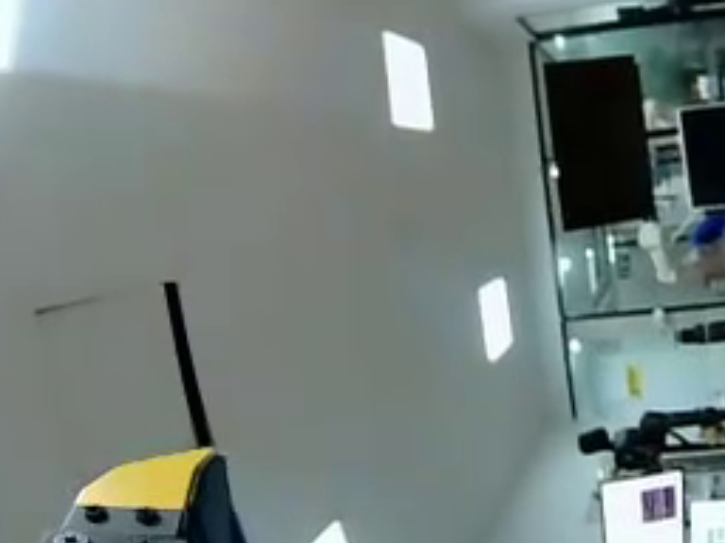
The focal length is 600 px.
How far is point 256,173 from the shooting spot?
2.44m

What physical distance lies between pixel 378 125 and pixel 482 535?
3089mm

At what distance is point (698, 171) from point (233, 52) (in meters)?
1.85

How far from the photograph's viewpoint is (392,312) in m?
3.42

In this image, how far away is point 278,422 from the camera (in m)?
2.45

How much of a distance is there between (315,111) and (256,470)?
1.64m

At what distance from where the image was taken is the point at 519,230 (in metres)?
5.69

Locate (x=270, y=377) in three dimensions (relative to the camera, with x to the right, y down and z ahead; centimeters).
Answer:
(-39.8, 43.4, 245.0)

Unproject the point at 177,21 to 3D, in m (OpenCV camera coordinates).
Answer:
(-0.742, -0.865, 2.008)

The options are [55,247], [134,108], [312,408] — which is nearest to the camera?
[55,247]

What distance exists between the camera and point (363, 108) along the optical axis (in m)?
3.23

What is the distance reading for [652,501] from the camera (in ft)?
6.97

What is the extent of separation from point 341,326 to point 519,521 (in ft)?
8.62

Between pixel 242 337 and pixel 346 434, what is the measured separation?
862 mm

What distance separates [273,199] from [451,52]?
2494 mm

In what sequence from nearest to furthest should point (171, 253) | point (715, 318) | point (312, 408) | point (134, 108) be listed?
point (134, 108), point (171, 253), point (312, 408), point (715, 318)

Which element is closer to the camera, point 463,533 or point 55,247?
point 55,247

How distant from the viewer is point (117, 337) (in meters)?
1.78

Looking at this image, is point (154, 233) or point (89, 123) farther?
point (154, 233)

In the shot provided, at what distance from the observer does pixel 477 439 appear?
4.35m

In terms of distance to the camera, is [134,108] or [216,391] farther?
[216,391]

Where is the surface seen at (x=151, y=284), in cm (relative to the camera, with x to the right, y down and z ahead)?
(-72.0, 5.6, 192.8)

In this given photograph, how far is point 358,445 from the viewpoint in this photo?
9.718 feet
